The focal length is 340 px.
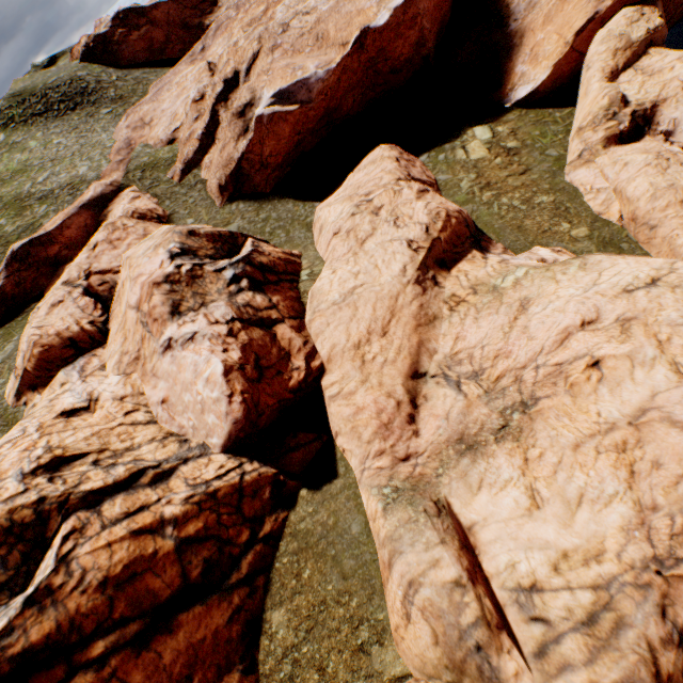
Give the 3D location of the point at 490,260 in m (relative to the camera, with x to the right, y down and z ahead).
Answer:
(8.28, -4.48, 19.00)

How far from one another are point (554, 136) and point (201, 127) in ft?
104

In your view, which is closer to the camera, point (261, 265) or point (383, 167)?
point (261, 265)

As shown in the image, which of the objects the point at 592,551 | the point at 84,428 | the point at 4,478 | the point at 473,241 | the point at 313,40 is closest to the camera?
the point at 592,551

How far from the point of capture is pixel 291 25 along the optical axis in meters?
34.3

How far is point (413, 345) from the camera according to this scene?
683 inches

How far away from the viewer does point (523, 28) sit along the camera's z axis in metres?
30.1

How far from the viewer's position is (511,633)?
10961 millimetres

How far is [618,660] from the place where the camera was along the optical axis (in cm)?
961

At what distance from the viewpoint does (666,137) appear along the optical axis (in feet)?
71.8

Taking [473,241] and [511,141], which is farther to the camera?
[511,141]

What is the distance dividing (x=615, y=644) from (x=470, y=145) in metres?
31.0

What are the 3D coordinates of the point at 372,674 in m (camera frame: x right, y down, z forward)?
(1.12, 11.87, 12.16)

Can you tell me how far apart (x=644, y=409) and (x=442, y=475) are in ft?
24.8

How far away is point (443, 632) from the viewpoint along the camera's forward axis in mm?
11000

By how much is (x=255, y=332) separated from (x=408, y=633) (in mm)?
14049

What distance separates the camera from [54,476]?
1369 centimetres

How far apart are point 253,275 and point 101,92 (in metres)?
51.3

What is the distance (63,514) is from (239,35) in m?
56.2

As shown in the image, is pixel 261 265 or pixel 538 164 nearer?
pixel 261 265

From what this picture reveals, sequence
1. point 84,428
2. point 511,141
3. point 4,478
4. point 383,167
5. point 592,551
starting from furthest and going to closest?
1. point 511,141
2. point 383,167
3. point 84,428
4. point 4,478
5. point 592,551

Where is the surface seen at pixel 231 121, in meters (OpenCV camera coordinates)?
(-9.45, -18.86, 29.22)

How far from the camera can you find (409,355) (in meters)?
17.1
